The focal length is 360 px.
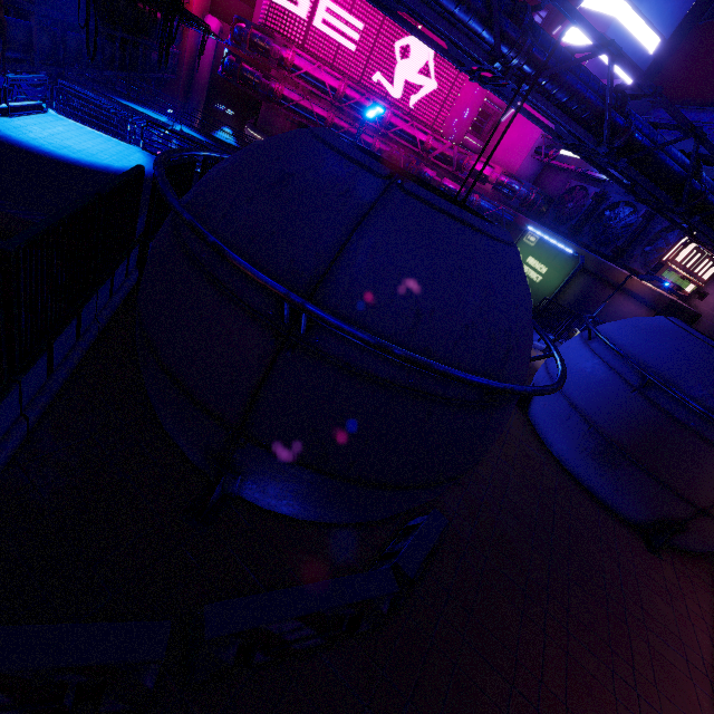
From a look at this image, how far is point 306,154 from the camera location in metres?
4.80

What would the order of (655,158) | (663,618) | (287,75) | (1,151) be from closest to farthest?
(663,618) < (1,151) < (655,158) < (287,75)

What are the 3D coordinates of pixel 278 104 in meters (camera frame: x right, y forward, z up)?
(-7.86, 35.69, 25.26)

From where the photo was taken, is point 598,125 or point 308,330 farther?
point 598,125

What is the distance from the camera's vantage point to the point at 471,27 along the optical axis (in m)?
9.93

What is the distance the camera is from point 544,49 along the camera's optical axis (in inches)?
439

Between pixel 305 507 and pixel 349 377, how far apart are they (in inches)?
94.4

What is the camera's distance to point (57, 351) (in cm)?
554

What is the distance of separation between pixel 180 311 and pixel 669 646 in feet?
37.2

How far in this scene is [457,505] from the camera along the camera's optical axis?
7879mm

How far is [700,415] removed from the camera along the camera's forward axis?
9.14 meters

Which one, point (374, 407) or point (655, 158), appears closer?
point (374, 407)

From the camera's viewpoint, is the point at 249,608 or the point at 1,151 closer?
the point at 249,608

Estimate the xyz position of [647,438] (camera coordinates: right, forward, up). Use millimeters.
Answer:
(7791, 9570, -2198)

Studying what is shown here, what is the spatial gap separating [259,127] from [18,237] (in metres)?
41.1

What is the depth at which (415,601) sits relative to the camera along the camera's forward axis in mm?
5734

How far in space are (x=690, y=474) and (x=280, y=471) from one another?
10621mm

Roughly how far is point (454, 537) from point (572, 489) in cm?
563

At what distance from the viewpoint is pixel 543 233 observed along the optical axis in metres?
29.4

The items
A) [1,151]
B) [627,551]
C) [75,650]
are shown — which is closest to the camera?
[75,650]

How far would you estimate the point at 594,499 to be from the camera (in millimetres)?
10664

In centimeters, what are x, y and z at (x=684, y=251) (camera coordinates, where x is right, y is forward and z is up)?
(1821, 1986, 586)

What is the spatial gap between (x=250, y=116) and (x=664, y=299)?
48801mm
